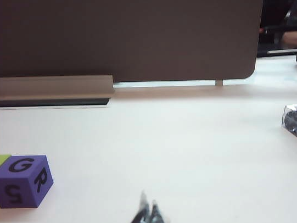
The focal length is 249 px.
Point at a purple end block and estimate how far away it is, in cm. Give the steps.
Location: (21, 181)
Endpoints: (23, 155), (23, 207)
Size in pixels = 207 − 155 = 52 px
Real size ≈ 6.9 cm
Distance from the camera = focal length × real size ÷ size in pixels = 249 × 6.9 ÷ 52 = 33.0 cm
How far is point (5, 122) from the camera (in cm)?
57.4
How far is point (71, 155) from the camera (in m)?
0.445
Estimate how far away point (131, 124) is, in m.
0.550
